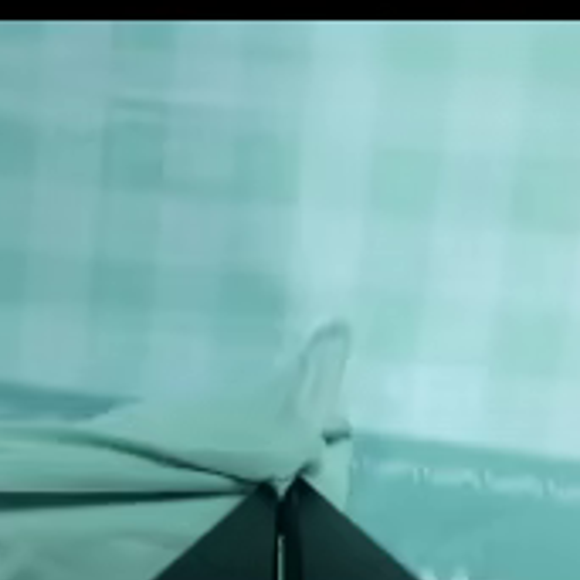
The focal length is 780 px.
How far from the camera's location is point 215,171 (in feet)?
1.538

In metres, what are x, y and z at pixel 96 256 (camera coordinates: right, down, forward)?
(-0.118, -0.021, 0.475)

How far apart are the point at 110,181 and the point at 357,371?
7.39 inches

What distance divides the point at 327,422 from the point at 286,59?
0.705 feet

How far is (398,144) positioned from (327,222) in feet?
0.198

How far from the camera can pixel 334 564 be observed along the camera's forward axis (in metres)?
0.138

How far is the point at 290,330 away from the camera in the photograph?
1.527 feet

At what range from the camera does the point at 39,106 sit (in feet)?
1.561

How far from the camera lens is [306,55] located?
464 millimetres

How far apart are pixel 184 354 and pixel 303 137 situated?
147 mm

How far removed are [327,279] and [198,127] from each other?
4.67 inches

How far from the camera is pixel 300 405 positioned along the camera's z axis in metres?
0.464

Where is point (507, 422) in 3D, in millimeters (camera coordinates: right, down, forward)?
(127, 78, 455)

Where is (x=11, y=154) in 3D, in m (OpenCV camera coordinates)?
(-0.169, -0.082, 0.477)

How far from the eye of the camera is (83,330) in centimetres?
47.5

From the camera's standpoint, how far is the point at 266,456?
0.464 meters

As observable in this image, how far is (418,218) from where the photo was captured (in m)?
0.459

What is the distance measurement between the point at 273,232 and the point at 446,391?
139 millimetres
